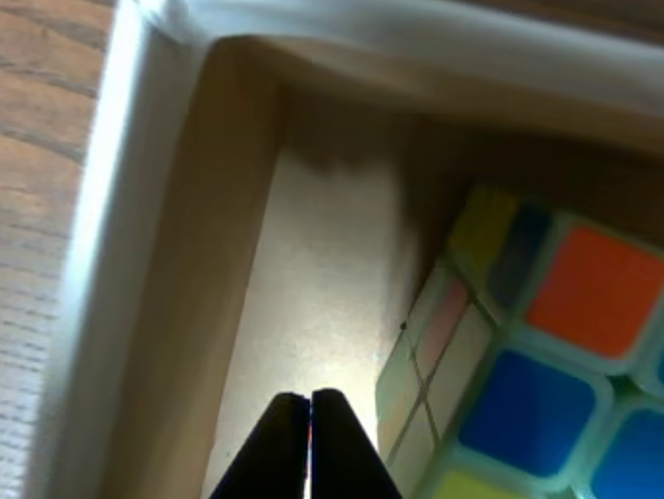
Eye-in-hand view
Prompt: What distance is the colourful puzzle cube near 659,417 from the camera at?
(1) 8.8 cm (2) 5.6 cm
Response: 1

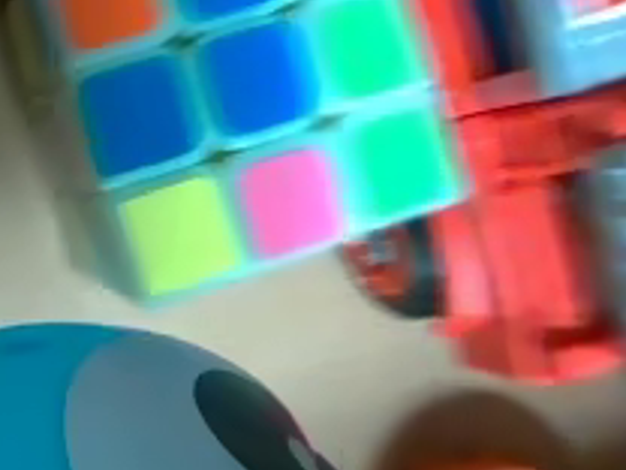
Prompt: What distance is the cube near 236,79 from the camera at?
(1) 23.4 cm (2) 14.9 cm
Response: 2

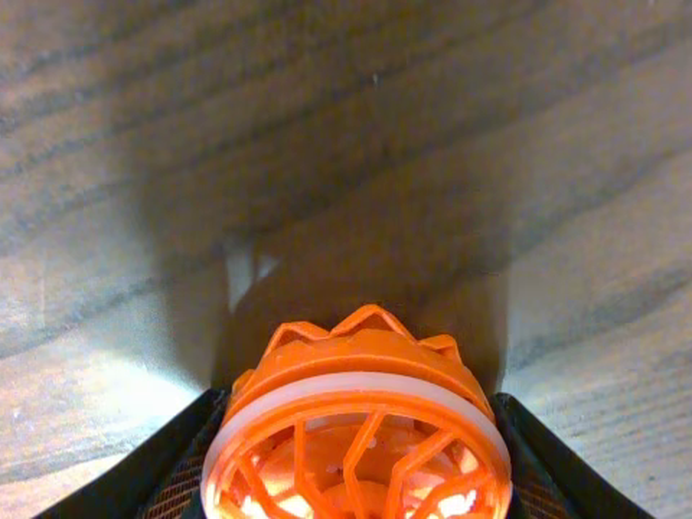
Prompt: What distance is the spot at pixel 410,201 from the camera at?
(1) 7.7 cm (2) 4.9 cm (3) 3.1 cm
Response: 1

